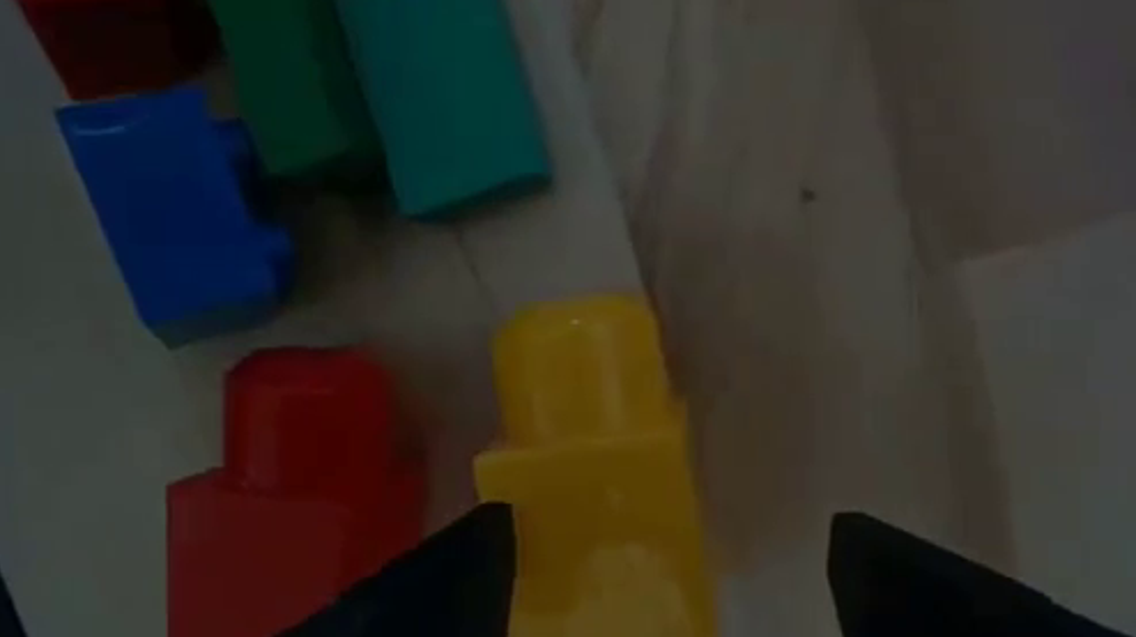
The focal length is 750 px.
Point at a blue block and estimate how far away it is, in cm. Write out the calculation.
Pixel: (166, 208)
Endpoints: (107, 237), (261, 172)
Size in pixels = sqrt((261 - 107)^2 + (237 - 172)^2) = 167 px
Real size ≈ 2.3 cm
Distance = focal length * real size / size in pixels = 750 * 2.3 / 167 = 10.3 cm
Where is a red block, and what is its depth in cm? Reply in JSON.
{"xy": [293, 530], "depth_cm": 11.1}
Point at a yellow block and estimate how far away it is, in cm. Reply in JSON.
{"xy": [592, 507], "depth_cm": 10.5}
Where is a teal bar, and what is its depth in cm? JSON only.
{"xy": [454, 90], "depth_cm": 11.3}
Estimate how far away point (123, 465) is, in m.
0.15
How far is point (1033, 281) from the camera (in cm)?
12.2
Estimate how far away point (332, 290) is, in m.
0.14
